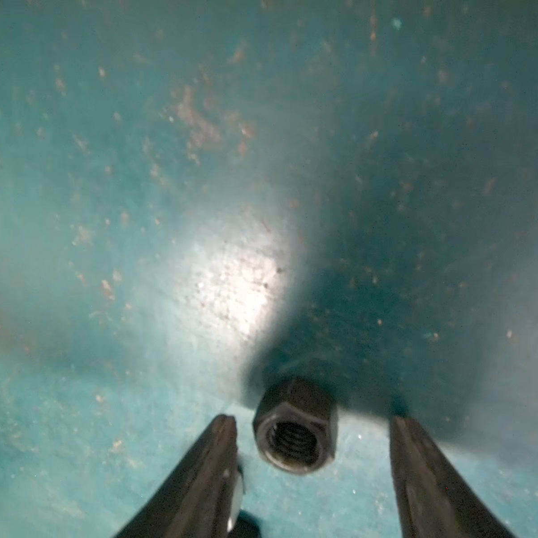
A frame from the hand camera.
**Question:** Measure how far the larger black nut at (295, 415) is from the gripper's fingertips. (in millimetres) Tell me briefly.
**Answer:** The larger black nut at (295, 415) lies roughly 12 millimetres from the fingertips.

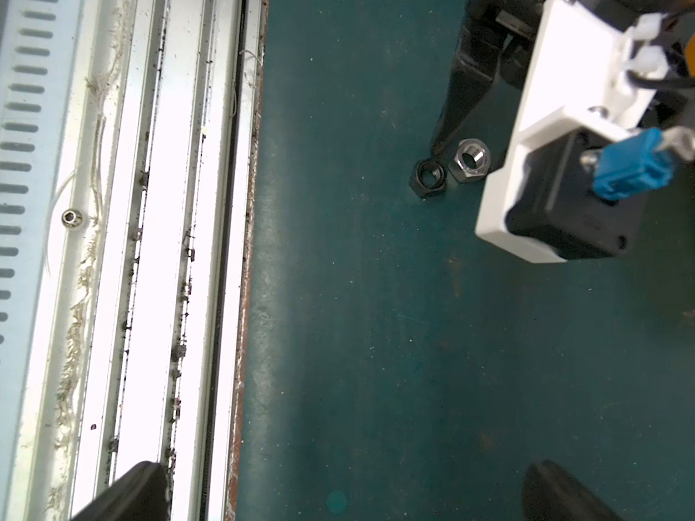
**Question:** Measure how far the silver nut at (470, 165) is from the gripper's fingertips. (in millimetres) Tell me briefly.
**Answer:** The silver nut at (470, 165) lies roughly 220 millimetres from the fingertips.

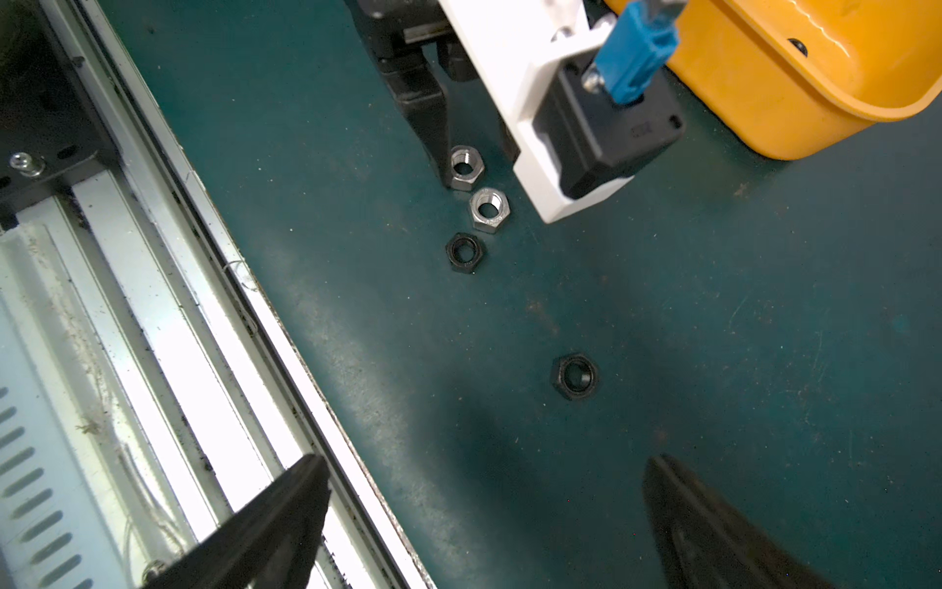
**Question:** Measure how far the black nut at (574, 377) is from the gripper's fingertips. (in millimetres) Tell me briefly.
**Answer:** The black nut at (574, 377) lies roughly 122 millimetres from the fingertips.

